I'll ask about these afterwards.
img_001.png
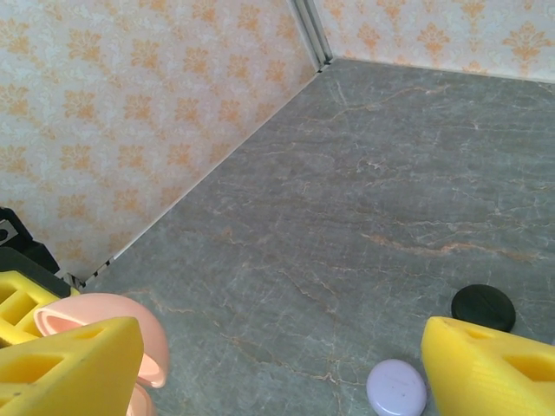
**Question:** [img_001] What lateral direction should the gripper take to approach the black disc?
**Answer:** right

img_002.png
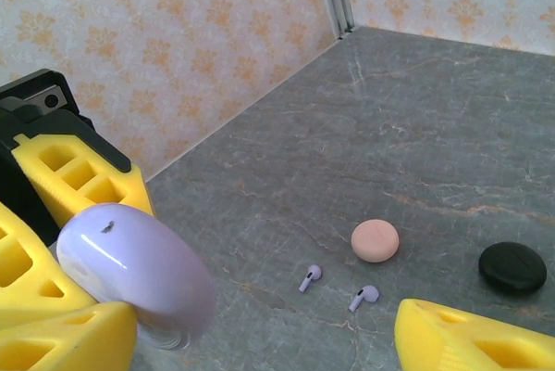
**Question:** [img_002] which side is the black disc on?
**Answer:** right

